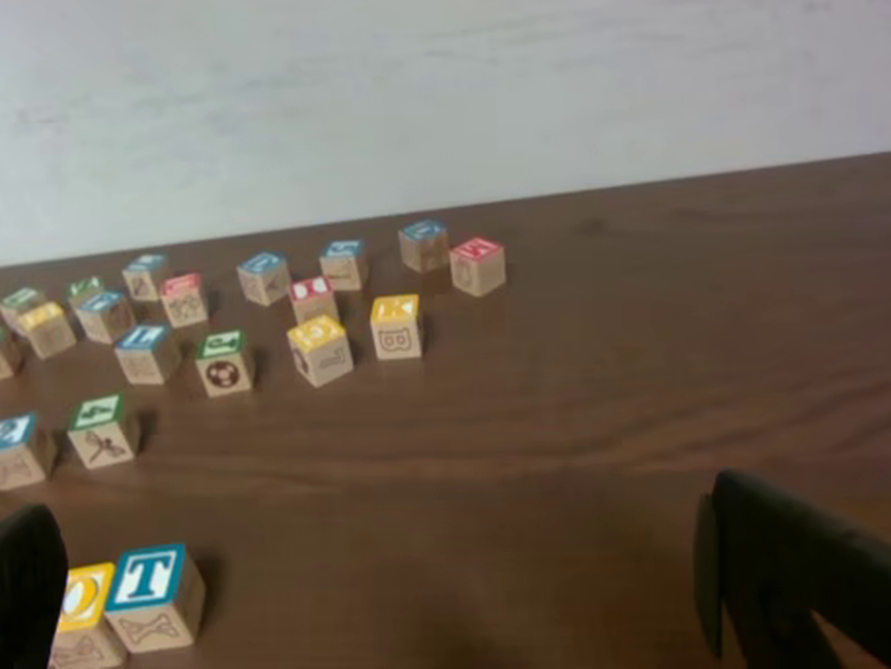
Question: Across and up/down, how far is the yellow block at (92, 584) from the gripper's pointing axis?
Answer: left 11.8 cm, then down 14.5 cm

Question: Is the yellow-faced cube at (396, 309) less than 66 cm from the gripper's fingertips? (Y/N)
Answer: Y

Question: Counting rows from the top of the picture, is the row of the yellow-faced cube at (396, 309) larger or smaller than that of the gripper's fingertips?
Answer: smaller

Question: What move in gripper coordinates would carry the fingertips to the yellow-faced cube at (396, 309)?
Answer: right 1.8 cm, then down 9.7 cm, then forward 30.7 cm

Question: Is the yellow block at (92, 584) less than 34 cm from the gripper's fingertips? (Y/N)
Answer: Y

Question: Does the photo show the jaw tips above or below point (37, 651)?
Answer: above

